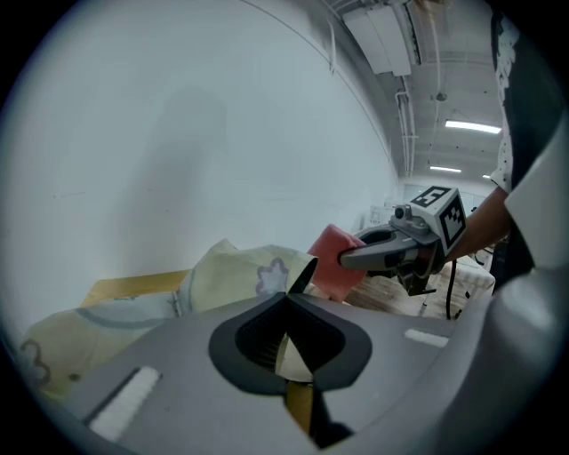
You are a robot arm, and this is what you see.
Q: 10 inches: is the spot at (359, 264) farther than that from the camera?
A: no
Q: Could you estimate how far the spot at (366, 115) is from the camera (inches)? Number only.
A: 43.8
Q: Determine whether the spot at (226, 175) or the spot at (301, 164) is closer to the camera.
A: spot at (226, 175)
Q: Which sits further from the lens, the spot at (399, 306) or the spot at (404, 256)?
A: spot at (399, 306)
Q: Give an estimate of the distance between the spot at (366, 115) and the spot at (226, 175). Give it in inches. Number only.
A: 67.2
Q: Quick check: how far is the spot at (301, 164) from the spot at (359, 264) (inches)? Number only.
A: 22.3
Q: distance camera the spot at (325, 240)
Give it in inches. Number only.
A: 6.9
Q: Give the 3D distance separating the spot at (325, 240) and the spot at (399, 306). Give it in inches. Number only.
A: 66.7
